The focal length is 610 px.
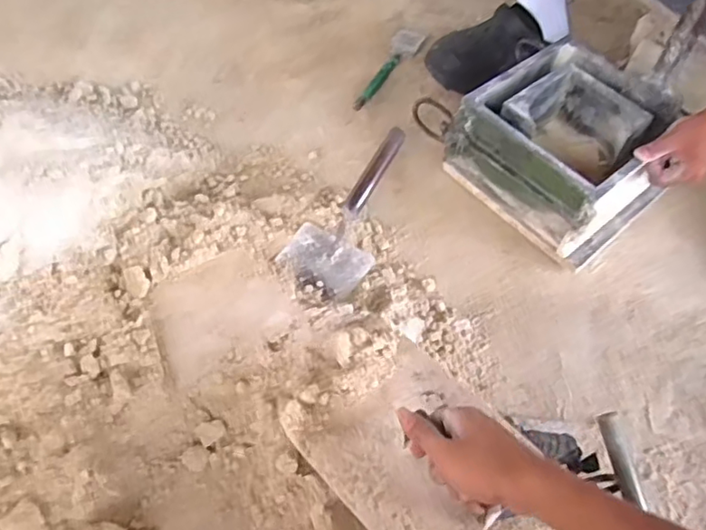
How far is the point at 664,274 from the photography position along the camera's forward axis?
812 millimetres

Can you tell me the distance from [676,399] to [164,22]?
101.7 centimetres

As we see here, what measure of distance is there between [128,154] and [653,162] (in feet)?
2.224

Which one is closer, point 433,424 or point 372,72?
point 433,424

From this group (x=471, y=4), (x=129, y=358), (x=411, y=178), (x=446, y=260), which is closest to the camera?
(x=129, y=358)

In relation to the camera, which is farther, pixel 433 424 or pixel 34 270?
pixel 34 270

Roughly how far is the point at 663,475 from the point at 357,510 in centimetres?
38.3

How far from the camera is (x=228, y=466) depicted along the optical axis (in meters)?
0.652

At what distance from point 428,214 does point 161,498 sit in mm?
495

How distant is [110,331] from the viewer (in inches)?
27.22

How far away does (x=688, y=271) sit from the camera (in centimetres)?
81.5

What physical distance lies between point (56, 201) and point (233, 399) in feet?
1.079

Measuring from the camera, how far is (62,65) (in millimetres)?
1011

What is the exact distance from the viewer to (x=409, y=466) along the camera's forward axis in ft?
1.858

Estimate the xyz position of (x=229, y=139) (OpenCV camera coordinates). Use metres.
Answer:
(-0.194, -0.197, 0.958)

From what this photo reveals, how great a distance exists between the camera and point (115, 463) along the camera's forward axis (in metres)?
0.638

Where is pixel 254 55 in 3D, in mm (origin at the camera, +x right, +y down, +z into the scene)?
(-169, -361, 1052)

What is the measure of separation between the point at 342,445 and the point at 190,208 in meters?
0.381

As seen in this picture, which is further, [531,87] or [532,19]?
[532,19]

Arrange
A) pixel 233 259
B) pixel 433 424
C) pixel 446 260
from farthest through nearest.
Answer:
pixel 446 260, pixel 233 259, pixel 433 424

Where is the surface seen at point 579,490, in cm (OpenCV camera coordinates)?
(16.3, 16.2, 43.1)

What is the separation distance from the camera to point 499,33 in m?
0.947

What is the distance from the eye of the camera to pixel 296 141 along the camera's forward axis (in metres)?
0.950
